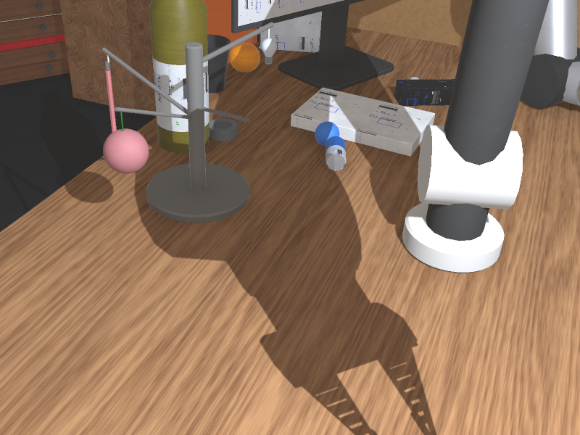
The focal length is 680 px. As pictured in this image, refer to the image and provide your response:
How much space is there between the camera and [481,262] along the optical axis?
0.900m

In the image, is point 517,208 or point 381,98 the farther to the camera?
point 381,98

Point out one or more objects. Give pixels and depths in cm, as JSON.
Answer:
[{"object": "box", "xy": [365, 120], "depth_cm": 122.8}, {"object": "ball", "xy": [325, 132], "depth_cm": 116.2}]

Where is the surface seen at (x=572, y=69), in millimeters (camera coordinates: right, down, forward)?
(540, -282, 1304)

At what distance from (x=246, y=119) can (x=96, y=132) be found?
174.0cm

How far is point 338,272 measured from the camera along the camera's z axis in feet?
2.941

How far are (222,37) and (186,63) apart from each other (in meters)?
0.461

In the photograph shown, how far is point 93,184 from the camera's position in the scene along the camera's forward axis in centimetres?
104.9

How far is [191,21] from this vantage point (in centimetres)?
102.8

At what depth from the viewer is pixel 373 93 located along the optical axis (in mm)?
1394

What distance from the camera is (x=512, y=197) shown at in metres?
0.856

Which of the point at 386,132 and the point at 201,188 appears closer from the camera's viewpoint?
the point at 201,188

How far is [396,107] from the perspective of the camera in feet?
4.205

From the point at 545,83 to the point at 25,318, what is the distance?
1032 millimetres

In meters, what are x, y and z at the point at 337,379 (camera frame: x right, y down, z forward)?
(0.052, 0.176, 0.740)

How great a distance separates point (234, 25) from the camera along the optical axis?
1230 mm

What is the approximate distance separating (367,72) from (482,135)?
0.682m

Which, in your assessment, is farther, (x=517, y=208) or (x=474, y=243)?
(x=517, y=208)
